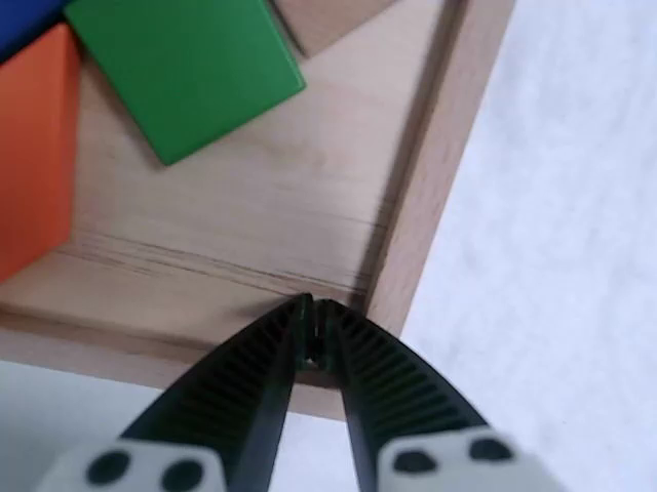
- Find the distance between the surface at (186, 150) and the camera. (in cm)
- 11.0 centimeters
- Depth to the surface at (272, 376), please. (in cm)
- 9.6 centimeters
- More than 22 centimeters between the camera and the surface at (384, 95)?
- nope
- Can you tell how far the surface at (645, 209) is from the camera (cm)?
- 12.6 centimeters
